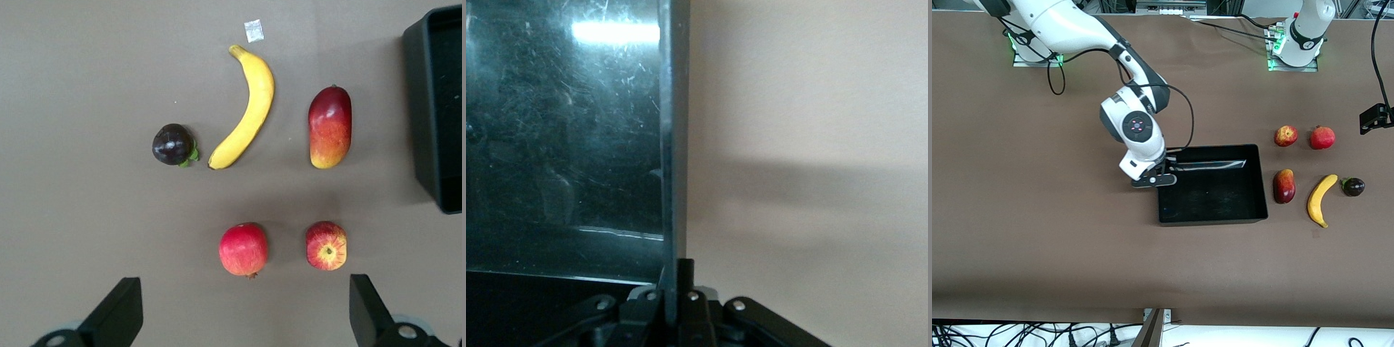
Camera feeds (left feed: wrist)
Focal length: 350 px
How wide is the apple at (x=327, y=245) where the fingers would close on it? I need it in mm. 61mm
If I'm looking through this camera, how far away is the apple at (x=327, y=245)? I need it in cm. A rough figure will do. 53cm
